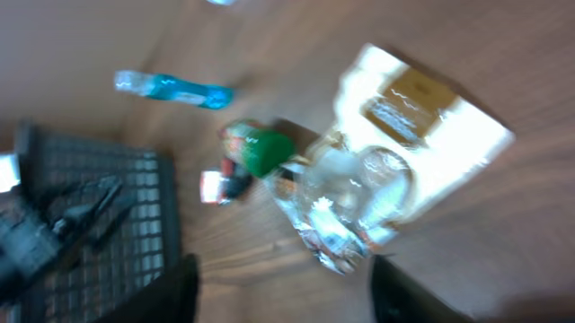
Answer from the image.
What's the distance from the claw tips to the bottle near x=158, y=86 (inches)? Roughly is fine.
17 inches
